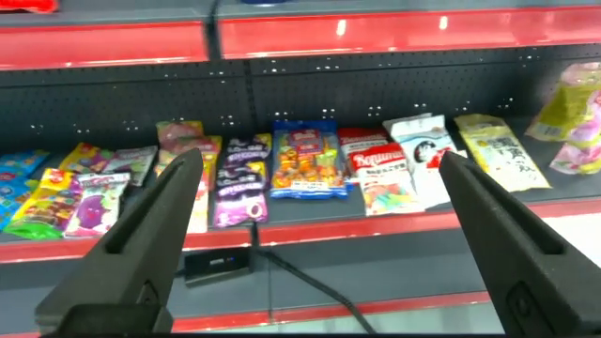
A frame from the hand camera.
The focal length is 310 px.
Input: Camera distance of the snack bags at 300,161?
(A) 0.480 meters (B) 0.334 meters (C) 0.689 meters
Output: (C)
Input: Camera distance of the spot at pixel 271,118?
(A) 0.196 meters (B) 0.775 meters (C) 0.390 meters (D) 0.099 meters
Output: (B)
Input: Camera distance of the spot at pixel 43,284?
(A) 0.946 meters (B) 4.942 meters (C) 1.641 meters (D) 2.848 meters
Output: (A)
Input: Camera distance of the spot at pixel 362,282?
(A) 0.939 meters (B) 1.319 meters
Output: (A)
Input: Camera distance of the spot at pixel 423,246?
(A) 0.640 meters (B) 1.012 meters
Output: (B)
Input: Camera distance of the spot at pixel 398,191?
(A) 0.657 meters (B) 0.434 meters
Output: (A)
